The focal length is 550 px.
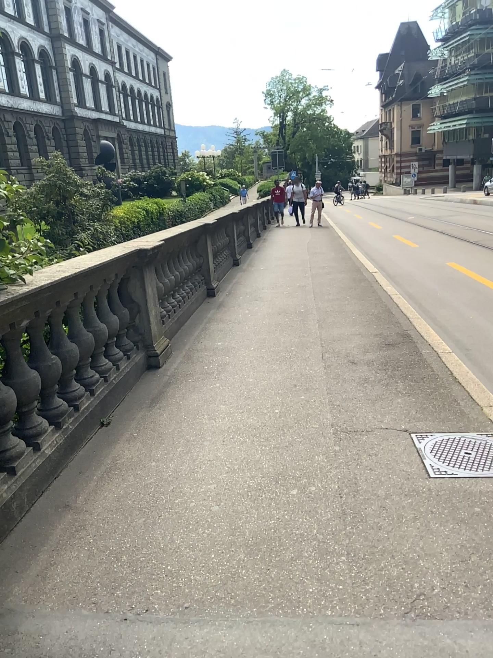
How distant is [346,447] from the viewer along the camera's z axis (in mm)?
3377

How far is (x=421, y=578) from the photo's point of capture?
7.19 feet

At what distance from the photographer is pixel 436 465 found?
10.1 ft

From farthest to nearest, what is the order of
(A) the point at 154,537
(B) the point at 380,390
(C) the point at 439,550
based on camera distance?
(B) the point at 380,390 → (A) the point at 154,537 → (C) the point at 439,550

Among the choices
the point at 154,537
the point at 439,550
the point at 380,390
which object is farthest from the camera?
the point at 380,390

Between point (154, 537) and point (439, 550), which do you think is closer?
point (439, 550)

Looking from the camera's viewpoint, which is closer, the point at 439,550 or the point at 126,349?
the point at 439,550

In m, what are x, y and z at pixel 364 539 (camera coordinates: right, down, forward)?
(0.54, 0.98, 2.45)

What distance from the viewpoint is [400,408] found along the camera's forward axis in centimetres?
389

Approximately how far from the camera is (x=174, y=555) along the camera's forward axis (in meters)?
2.41

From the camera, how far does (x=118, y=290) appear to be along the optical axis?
412cm

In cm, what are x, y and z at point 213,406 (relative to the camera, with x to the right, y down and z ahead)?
(-24, 63, 411)

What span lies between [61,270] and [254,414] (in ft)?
5.46

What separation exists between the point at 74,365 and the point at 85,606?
5.23ft

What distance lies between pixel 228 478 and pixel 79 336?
4.23 ft

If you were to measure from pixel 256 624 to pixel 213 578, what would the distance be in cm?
31

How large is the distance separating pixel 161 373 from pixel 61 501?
204cm

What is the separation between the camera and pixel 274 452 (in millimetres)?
3354

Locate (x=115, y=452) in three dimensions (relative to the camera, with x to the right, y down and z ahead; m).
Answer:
(-0.81, 0.81, 3.39)

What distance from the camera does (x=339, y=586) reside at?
2.18 meters

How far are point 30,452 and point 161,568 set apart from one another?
935mm

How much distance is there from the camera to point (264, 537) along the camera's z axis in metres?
2.51
